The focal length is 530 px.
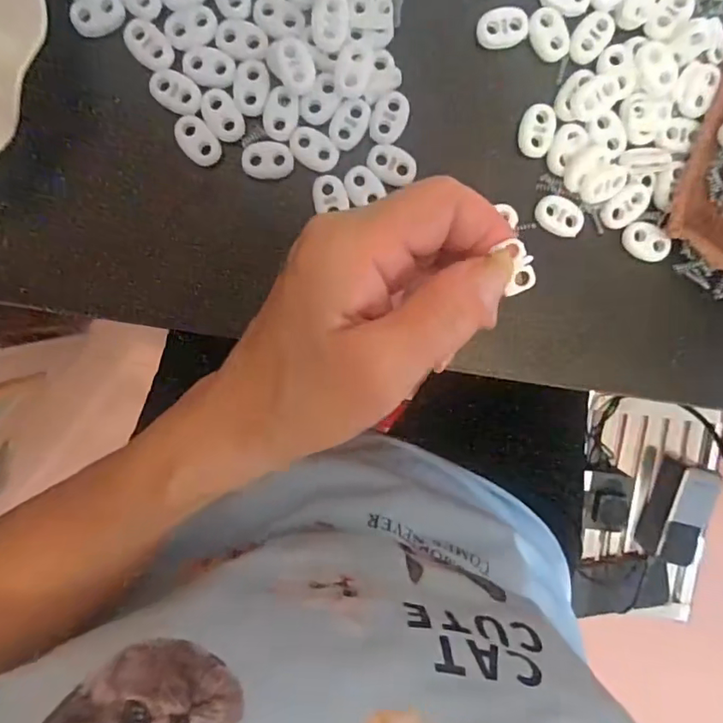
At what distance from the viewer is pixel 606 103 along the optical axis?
0.766 feet

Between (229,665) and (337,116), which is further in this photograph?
(337,116)

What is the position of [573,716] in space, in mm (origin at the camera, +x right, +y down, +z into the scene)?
(79, 132, 199)

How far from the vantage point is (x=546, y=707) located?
19.9cm

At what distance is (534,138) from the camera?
0.24 meters

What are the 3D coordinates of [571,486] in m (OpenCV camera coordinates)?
(0.198, 0.118, 0.505)

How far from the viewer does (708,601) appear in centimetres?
75.4

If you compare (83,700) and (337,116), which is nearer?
(83,700)

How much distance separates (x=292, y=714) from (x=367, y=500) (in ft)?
0.49

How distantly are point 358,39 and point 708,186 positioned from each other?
0.17 m

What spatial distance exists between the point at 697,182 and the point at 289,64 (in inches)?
7.43

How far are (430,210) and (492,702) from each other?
176mm

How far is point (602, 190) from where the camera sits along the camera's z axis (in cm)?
23.7

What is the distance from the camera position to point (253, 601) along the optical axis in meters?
0.23

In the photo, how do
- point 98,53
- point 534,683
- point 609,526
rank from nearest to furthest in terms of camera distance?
point 534,683 < point 98,53 < point 609,526

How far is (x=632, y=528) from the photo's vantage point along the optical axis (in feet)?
2.40

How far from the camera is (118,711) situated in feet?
0.56

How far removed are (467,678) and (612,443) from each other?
1.940 ft

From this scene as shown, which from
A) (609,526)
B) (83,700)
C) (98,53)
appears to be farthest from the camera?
(609,526)

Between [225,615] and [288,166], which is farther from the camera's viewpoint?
[288,166]

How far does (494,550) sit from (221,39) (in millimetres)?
306

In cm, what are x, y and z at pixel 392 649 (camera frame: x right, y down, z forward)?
(1.2, 11.3, 21.0)

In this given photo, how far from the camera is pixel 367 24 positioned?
228mm
